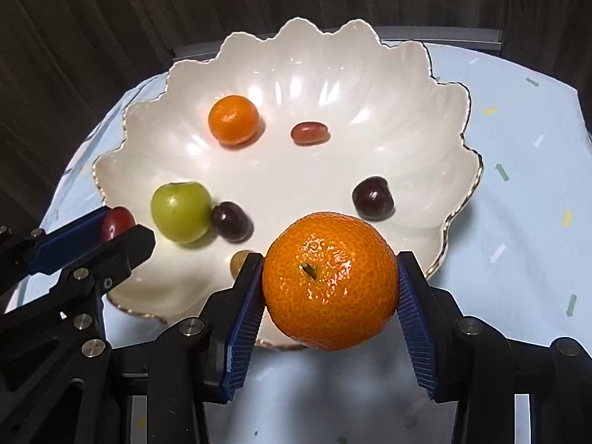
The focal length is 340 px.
Operator: If the robot picked up the large orange at [338, 308], which horizontal direction would it need to carry it to reach the mandarin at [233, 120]?
Robot: Left.
Operator: In image coordinates, is the white scalloped bowl at [394, 122] located right or left of the light blue cloth at [536, 258]?
Robot: Left.
Operator: Which way does the large orange at [338, 308] need to move relative to the camera to reach the light blue cloth at [536, 258], farther or closer?
Robot: Farther.
Operator: When the light blue cloth at [536, 258] is moved to the white scalloped bowl at [394, 122], is the motion up or down in the image?
Robot: Up.
Operator: Fingers open to 2 cm. Is the large orange at [338, 308] narrow enough for them?
Robot: No.
